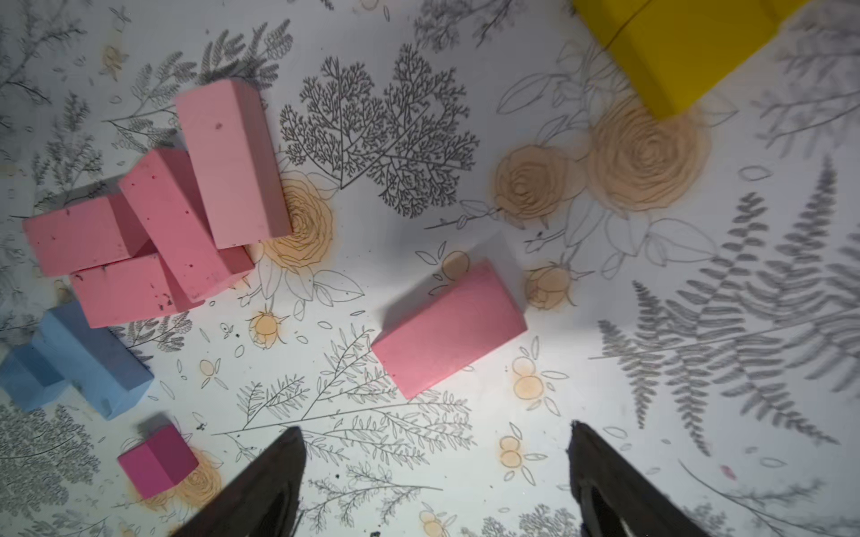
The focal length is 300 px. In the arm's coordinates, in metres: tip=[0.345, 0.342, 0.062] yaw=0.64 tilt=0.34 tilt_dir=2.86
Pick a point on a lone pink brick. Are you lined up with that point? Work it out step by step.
Lone pink brick: pixel (449, 330)
Going straight down, the gripper lands at: (452, 382)
Gap right in the image ≈ -0.002 m
Gap up in the image ≈ 0.023 m
Image right, in the arm's axes = (cos(yaw), sin(yaw)) = (cos(0.64), sin(0.64)) = (0.802, 0.597)
Image up, in the arm's axes = (-sin(yaw), cos(yaw)) = (-0.597, 0.802)
Move = gap right × image right + gap up × image up = -0.002 × (0.802, 0.597) + 0.023 × (-0.597, 0.802) = (-0.015, 0.017) m
Target = tip + move = (0.345, 0.342) + (-0.015, 0.017) = (0.330, 0.359) m
Distance to move = √((-0.015)² + 0.017²) = 0.023 m
Lined up (within 0.02 m)? 0.023 ≥ 0.02, so no
